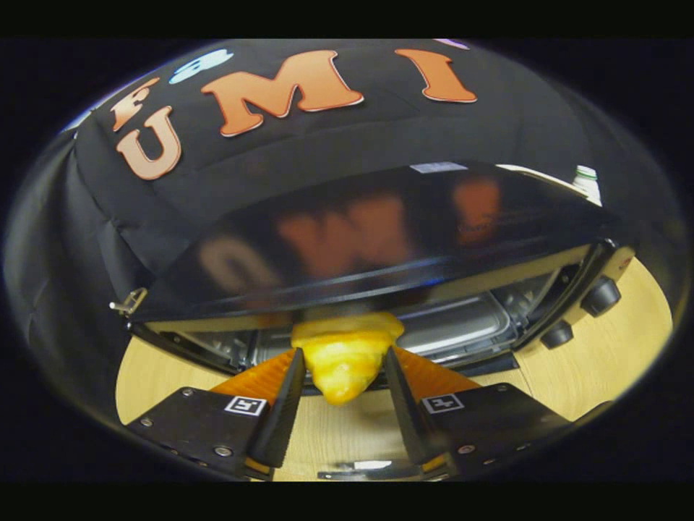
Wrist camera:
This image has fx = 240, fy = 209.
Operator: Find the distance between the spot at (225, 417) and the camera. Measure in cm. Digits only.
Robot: 5.7
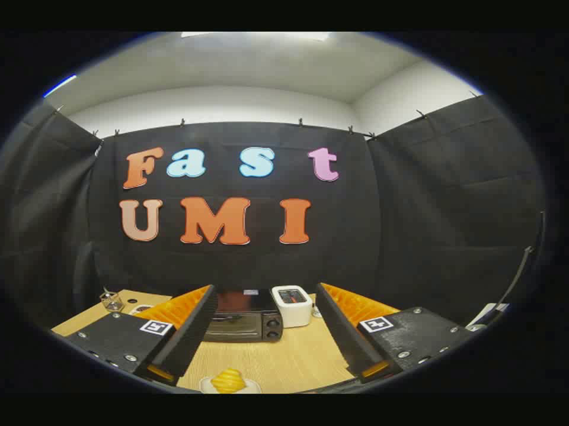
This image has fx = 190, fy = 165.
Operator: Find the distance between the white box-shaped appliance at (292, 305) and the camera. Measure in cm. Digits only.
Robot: 60.6
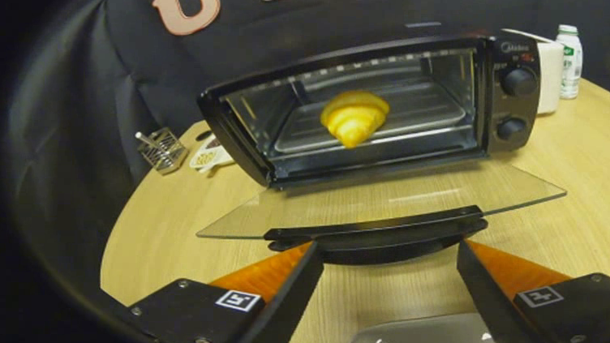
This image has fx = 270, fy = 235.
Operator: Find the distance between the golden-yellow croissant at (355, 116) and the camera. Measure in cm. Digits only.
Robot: 27.5
